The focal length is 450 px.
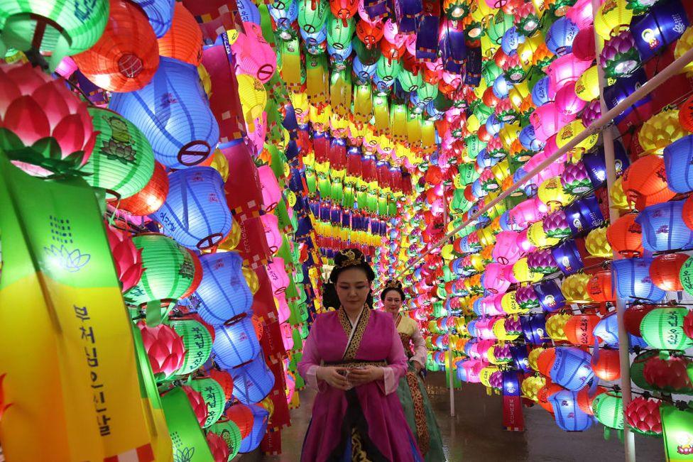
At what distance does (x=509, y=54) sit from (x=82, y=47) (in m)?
4.75

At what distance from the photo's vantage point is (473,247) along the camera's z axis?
265 inches

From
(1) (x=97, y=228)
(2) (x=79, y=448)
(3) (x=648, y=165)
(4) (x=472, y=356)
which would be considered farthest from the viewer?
(4) (x=472, y=356)

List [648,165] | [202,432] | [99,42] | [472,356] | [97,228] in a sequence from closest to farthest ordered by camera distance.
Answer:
[97,228] → [99,42] → [202,432] → [648,165] → [472,356]

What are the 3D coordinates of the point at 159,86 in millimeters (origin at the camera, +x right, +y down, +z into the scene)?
(-807, -622, 1938)

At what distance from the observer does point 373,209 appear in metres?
13.0

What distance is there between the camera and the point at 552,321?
167 inches

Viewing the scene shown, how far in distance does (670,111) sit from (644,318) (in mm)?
1316

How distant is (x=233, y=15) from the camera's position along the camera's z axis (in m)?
2.50

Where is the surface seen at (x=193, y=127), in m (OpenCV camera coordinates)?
(-0.68, -0.46, 2.01)

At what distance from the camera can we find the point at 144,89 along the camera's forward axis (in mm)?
1916

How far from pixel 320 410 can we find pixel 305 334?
623 centimetres

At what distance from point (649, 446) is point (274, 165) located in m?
4.74

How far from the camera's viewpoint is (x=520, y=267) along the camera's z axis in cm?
491

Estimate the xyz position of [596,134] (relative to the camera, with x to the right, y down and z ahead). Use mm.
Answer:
(2021, -782, 3637)

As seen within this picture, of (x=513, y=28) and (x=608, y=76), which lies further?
(x=513, y=28)

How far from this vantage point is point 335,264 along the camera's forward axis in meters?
2.49

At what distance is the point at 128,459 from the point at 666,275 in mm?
3015

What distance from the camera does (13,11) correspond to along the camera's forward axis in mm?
1095

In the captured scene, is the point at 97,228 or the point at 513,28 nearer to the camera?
the point at 97,228

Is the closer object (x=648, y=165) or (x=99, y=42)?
(x=99, y=42)

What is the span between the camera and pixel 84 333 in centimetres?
103

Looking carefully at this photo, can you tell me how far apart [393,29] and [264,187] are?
333 cm
